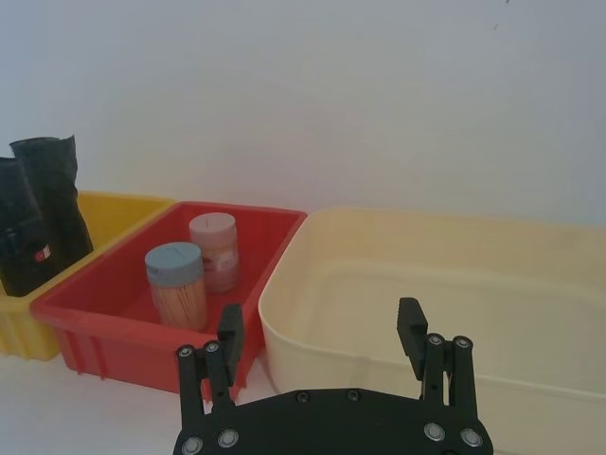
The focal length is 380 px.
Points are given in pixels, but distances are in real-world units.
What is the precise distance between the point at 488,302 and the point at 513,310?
2.6 centimetres

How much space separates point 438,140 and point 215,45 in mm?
309

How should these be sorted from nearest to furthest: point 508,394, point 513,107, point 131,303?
1. point 508,394
2. point 131,303
3. point 513,107

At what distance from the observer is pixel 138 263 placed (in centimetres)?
41.0

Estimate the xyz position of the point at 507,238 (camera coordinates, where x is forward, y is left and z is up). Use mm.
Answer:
(442, -244, -14)

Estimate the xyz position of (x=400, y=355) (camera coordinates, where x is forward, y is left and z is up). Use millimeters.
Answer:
(344, -89, -119)

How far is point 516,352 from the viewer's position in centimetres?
34.7

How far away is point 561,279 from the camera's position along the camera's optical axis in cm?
44.1

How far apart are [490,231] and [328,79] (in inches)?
10.66

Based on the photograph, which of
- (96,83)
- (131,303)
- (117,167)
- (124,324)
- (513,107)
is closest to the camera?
(124,324)

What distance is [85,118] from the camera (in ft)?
1.832

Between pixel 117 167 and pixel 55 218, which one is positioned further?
pixel 117 167

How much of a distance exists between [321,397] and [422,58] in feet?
1.411

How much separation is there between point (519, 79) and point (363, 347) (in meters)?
0.349

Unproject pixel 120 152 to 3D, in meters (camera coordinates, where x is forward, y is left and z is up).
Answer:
(0.570, 0.280, 0.115)

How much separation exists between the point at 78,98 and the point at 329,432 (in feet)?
2.010

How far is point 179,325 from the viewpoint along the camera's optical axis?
1.133 ft

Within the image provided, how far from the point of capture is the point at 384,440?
98 millimetres

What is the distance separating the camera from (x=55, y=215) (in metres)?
0.427

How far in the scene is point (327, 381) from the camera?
24.1 cm

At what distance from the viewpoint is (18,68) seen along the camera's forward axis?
546 millimetres

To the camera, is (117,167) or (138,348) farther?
(117,167)

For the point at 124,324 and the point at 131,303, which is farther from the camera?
the point at 131,303
